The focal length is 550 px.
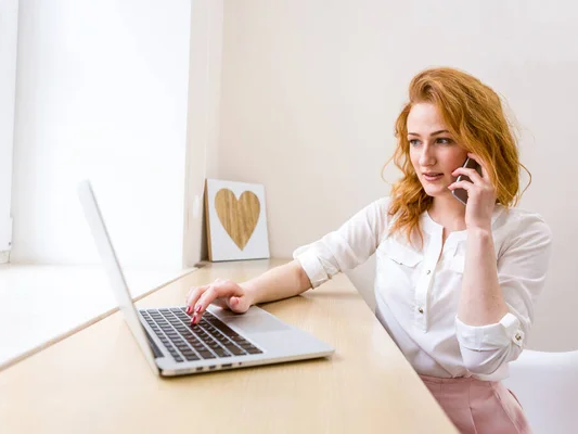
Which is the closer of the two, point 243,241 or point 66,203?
point 66,203

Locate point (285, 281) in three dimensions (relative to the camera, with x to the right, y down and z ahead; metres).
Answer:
(-0.01, 0.15, 1.26)

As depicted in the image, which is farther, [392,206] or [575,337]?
[575,337]

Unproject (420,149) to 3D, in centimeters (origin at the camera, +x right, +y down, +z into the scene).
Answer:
(31, -16, 127)

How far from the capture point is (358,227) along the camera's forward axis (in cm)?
143

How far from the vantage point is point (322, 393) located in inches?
23.8

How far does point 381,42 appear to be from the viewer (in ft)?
6.83

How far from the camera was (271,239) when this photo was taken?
2.14 meters

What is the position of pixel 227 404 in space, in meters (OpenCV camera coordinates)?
(-0.06, 0.19, 0.55)

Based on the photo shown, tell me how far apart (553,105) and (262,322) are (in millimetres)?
1624

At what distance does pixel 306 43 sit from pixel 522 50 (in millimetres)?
812

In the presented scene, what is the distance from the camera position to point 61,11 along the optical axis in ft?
5.30

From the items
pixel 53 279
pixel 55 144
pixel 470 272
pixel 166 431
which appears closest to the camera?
pixel 166 431

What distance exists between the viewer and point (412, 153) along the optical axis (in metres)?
1.30

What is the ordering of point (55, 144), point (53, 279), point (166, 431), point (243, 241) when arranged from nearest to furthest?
point (166, 431), point (53, 279), point (55, 144), point (243, 241)

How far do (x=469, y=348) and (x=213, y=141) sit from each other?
1282mm

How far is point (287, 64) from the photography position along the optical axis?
211 cm

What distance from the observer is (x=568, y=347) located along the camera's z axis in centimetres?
207

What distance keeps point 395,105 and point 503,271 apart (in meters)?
1.07

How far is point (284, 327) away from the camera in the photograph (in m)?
0.91

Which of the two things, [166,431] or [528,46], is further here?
[528,46]

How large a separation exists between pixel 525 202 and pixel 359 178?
0.63 m

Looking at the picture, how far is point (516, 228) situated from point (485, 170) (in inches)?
5.6
